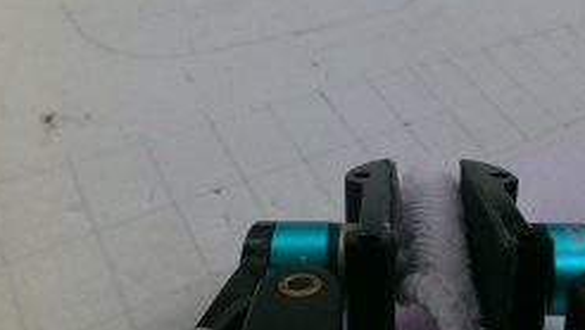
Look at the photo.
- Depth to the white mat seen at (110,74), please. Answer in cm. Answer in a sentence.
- The estimated depth of the white mat seen at (110,74) from the camera is 17.3 cm.
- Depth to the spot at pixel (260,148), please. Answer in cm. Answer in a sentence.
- The estimated depth of the spot at pixel (260,148) from the camera is 16.0 cm.
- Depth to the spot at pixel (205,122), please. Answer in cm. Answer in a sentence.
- The estimated depth of the spot at pixel (205,122) from the camera is 16.4 cm.
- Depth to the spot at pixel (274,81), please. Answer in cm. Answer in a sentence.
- The estimated depth of the spot at pixel (274,81) from the camera is 18.0 cm.
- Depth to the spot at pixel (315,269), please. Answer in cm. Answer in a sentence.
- The estimated depth of the spot at pixel (315,269) from the camera is 7.2 cm.
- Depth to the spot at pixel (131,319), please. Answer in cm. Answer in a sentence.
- The estimated depth of the spot at pixel (131,319) from the camera is 12.2 cm.
